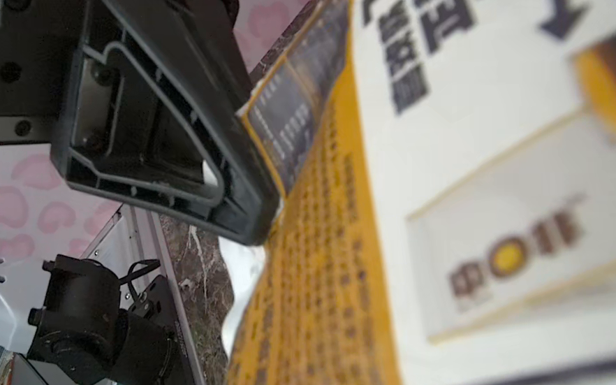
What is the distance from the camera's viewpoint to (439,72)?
3.03 inches

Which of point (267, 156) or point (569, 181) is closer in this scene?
point (569, 181)

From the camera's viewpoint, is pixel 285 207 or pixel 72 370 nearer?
pixel 285 207

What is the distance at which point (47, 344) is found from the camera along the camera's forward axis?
35.3cm

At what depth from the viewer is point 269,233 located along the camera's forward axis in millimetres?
117

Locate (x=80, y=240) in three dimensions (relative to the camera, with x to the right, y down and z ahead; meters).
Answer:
(-0.374, 0.074, 0.717)

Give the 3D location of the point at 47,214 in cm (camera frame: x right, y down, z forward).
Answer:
(-40.7, 3.3, 67.2)

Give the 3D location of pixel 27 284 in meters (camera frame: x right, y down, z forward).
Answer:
(-0.229, 0.070, 0.349)

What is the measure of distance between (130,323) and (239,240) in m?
0.36

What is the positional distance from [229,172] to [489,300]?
76 millimetres

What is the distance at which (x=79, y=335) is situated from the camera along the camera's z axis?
365 millimetres

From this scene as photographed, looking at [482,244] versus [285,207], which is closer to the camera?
[482,244]

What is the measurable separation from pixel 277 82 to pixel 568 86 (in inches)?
2.56

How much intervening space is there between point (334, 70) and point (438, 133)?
3.4 cm

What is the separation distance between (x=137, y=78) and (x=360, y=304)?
3.73 inches

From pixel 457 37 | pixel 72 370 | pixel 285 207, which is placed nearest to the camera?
pixel 457 37

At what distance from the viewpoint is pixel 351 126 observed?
0.290ft

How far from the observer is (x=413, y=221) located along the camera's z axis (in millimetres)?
71

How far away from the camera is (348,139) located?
0.09 m

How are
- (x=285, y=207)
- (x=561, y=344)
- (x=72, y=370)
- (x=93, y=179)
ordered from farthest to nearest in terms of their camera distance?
(x=72, y=370) → (x=93, y=179) → (x=285, y=207) → (x=561, y=344)

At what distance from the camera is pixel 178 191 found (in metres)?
0.13

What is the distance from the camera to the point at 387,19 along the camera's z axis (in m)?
0.09

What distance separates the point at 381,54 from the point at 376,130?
1.4 cm
